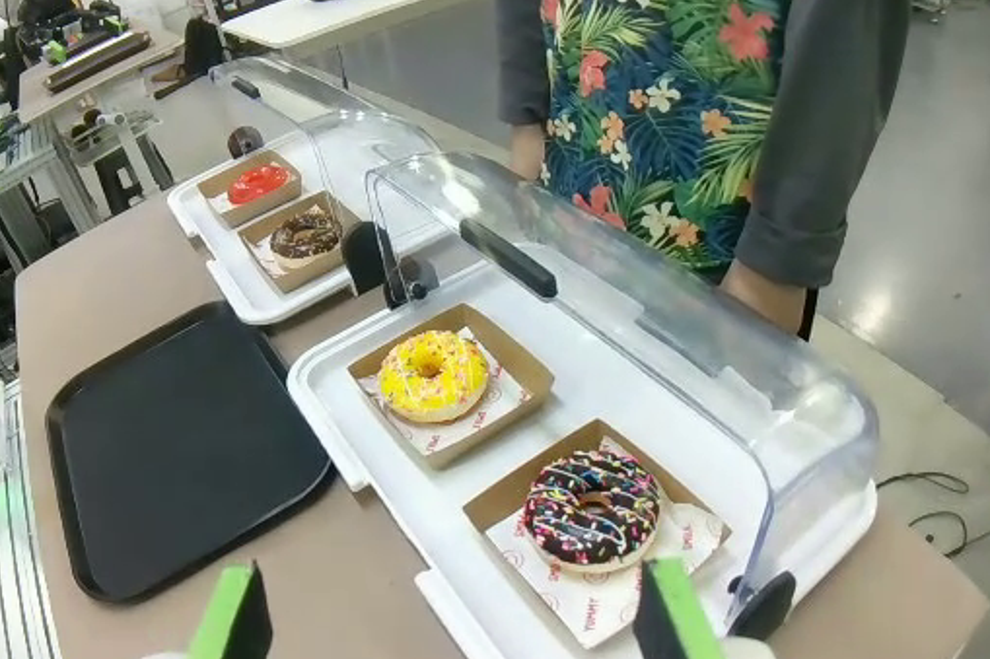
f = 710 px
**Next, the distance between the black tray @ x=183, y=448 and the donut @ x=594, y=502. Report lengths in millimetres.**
The distance is about 386 millimetres.

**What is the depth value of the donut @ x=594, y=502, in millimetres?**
Its depth is about 436 millimetres.

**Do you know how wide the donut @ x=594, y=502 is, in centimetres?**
8.6 centimetres

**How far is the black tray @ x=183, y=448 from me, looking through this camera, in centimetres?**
Roughly 63.8 centimetres from the viewpoint.

